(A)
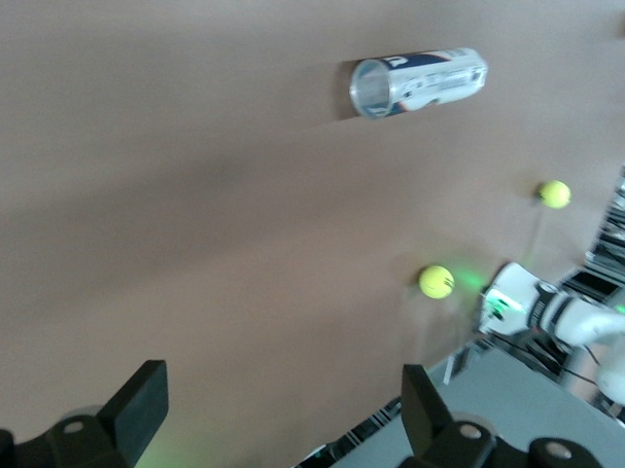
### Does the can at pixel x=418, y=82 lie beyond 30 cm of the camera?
yep

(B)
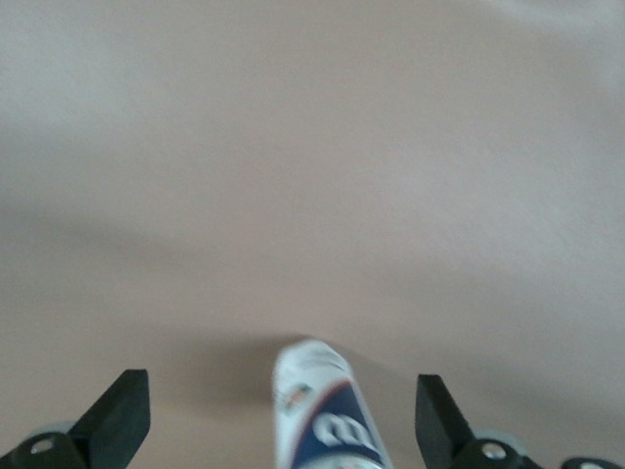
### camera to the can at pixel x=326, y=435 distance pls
around 29.2 cm

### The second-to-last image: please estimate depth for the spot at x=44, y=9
around 32.3 cm

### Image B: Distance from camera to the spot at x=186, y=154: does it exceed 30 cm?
yep

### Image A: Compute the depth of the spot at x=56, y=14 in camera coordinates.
around 32.9 cm

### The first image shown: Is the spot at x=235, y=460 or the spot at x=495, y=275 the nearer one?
the spot at x=235, y=460

